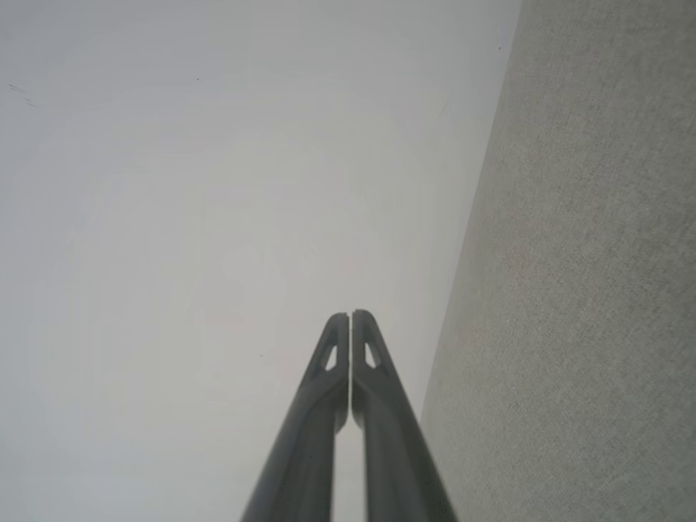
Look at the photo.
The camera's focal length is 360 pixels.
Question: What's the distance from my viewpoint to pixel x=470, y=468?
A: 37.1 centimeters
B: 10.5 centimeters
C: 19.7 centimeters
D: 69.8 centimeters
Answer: A

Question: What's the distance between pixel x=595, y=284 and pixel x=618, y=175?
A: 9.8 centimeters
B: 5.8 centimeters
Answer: B

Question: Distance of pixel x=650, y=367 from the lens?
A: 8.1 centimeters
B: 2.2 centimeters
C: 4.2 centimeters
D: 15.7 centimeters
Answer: D

